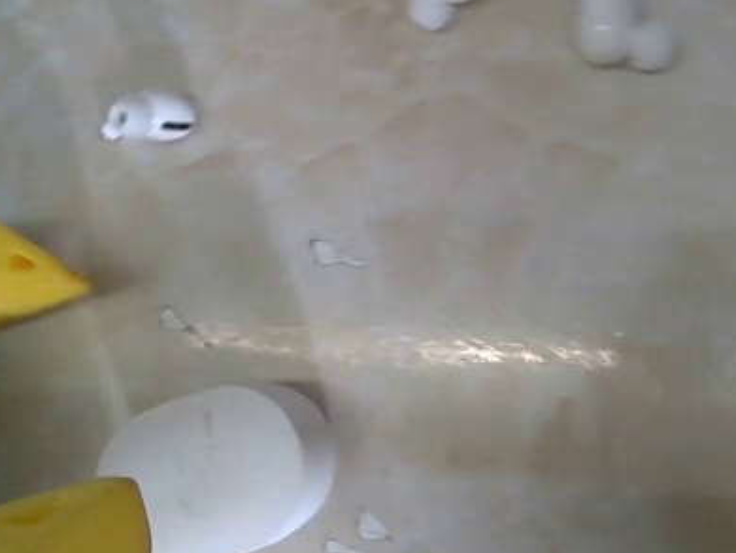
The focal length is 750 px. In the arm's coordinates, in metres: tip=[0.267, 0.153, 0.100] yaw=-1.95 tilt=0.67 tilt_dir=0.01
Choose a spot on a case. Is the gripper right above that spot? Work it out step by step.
Case: pixel (216, 472)
Where the gripper would land: (569, 438)
Offset right in the picture ≈ -0.079 m
Offset up in the picture ≈ -0.007 m
Picture right, in the arm's axes = (cos(yaw), sin(yaw)) = (cos(-1.95), sin(-1.95)) = (-0.370, -0.929)
Picture up, in the arm's axes = (-sin(yaw), cos(yaw)) = (0.929, -0.370)
Move = offset right · picture right + offset up · picture up = -0.079 · (-0.370, -0.929) + (-0.007) · (0.929, -0.370) = (0.023, 0.076) m
Target = tip + move = (0.267, 0.153) + (0.023, 0.076) = (0.290, 0.229) m
Distance to move = √(0.023² + 0.076²) = 0.079 m
Lined up (within 0.02 m)? 0.079 ≥ 0.02, so no
